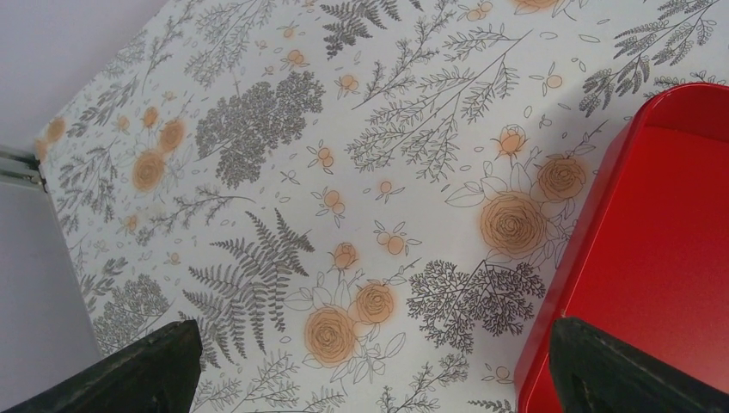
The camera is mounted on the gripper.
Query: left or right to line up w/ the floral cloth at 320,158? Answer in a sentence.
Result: The floral cloth at 320,158 lies to the gripper's left.
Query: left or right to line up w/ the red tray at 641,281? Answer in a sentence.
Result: The red tray at 641,281 lies to the gripper's right.
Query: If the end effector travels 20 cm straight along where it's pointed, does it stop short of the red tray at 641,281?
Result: Nope.
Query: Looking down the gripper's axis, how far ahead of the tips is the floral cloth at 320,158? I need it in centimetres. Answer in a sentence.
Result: The forward offset of the floral cloth at 320,158 from the gripper's fingertips along the gripper's pointing direction is 20.8 cm.
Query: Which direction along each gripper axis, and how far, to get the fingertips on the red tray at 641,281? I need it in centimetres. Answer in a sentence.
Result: The TCP reaches the red tray at 641,281 after a tool-frame translation of 15.2 cm to the right, 5.4 cm down and 10.0 cm forward.
